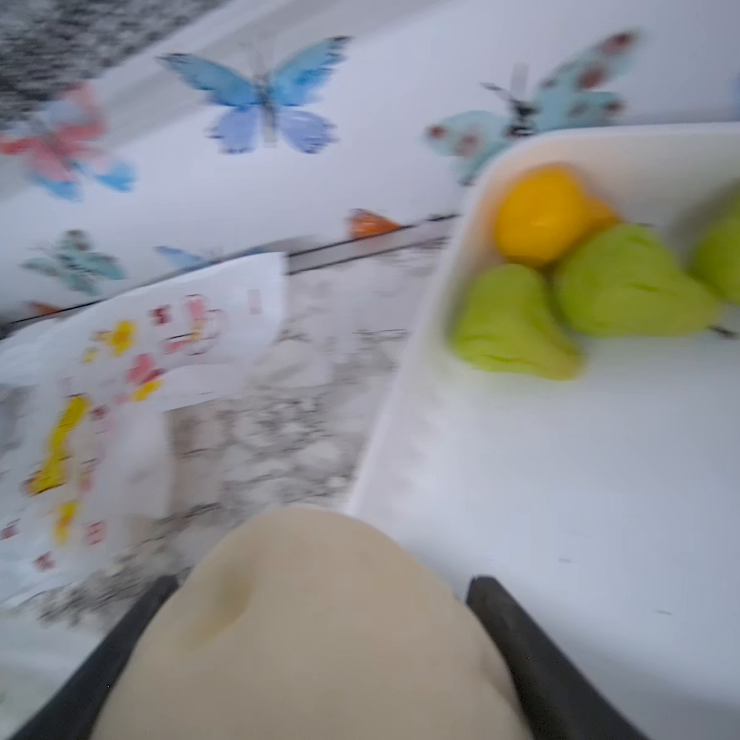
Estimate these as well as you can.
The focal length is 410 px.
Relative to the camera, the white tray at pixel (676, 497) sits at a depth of 9.7 inches.
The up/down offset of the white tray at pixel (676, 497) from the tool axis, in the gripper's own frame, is 3.4 inches down.
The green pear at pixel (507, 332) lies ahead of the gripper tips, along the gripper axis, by 7.4 inches.
